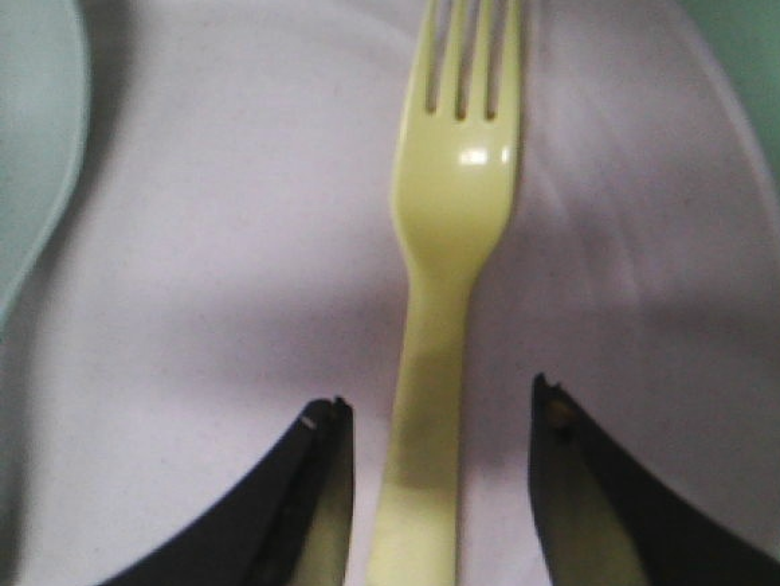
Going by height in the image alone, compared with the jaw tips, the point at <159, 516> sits lower.
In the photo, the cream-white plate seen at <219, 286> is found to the left of the gripper.
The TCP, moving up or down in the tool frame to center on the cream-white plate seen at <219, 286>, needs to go 1.3 cm up.
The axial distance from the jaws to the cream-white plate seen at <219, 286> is 4.0 cm.
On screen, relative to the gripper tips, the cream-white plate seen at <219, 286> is higher.
